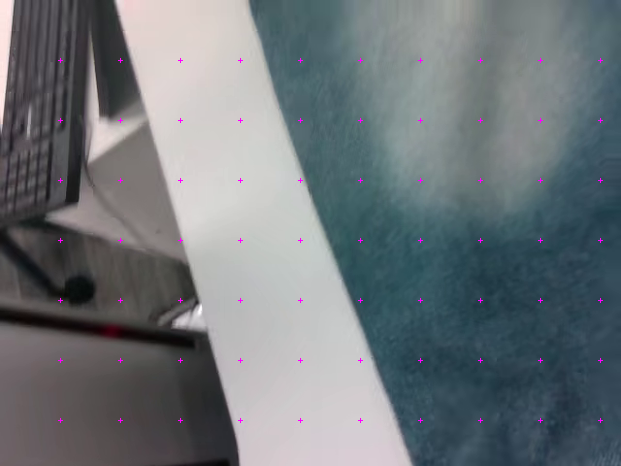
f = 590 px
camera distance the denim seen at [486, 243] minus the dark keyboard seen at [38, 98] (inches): -19.1
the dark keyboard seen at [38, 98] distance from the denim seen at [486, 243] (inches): 25.5
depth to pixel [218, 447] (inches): 25.4
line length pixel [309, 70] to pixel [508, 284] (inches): 5.5
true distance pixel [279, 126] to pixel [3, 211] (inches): 20.6
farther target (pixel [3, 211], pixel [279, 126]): pixel [3, 211]
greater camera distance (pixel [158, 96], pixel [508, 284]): pixel [158, 96]
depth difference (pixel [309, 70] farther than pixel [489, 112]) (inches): 2.0
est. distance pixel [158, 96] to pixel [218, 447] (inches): 17.2
